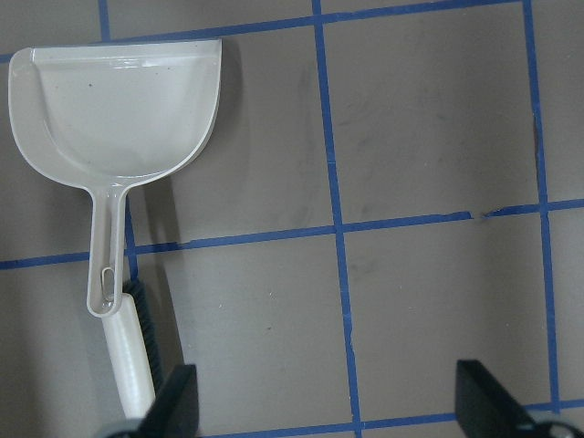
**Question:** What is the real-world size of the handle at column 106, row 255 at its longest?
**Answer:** 12.7cm

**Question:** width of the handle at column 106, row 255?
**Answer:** 3.1cm

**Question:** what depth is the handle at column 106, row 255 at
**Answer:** 42.3cm

